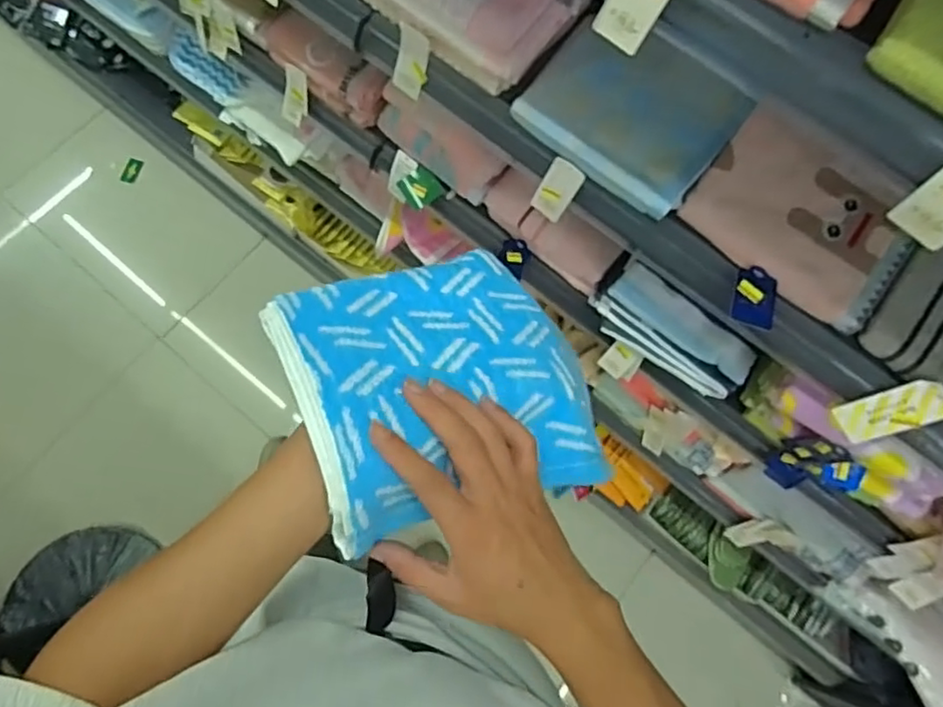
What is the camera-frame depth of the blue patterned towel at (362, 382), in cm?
42.2
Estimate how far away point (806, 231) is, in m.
0.586
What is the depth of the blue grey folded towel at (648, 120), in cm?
62.7
